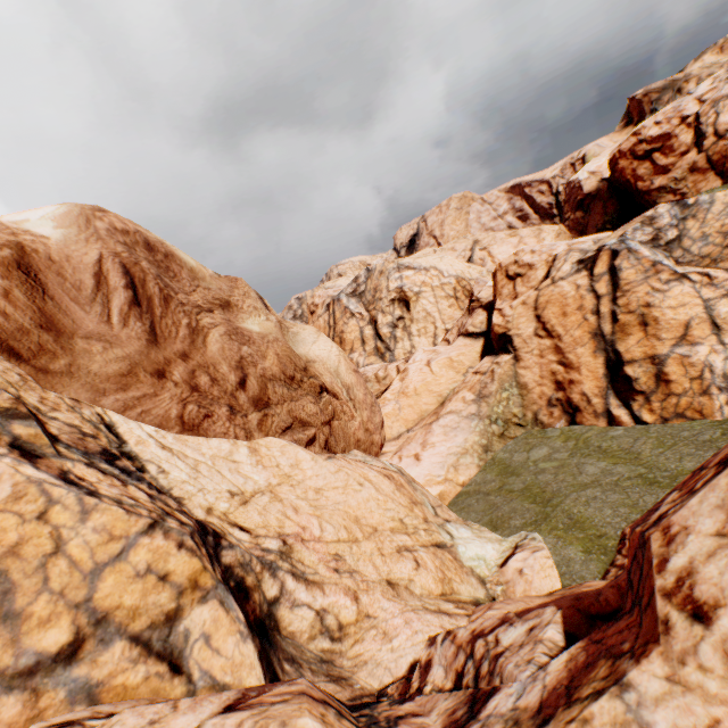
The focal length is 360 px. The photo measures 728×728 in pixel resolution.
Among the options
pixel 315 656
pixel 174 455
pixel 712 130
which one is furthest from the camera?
pixel 712 130

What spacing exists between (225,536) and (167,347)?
5.47 m

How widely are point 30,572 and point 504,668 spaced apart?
15.8 ft

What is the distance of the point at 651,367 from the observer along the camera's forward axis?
1345cm

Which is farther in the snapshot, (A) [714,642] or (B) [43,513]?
(B) [43,513]

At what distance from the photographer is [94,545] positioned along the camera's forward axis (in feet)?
14.6

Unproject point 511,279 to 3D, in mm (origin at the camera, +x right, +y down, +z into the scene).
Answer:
(8530, -4907, 21078)

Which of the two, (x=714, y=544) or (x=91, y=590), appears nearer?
(x=714, y=544)

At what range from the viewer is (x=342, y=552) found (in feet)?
26.5

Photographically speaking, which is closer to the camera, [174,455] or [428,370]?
[174,455]

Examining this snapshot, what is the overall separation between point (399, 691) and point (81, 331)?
30.9ft

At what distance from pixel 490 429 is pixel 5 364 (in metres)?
16.7

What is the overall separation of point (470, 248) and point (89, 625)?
54.3 m

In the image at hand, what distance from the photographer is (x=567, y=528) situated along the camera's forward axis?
32.4 feet

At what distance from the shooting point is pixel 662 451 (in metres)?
11.4

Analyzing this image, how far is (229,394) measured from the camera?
1054 cm

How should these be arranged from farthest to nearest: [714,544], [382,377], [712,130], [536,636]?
1. [712,130]
2. [382,377]
3. [536,636]
4. [714,544]

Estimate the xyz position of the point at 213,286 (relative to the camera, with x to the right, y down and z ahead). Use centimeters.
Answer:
(-563, -291, 1360)

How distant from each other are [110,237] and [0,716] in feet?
33.5

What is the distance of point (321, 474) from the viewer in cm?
1057

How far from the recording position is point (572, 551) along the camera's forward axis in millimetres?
9055

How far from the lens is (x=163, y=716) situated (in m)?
2.74

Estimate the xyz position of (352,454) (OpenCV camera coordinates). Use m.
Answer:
(-0.49, 3.70, 14.89)
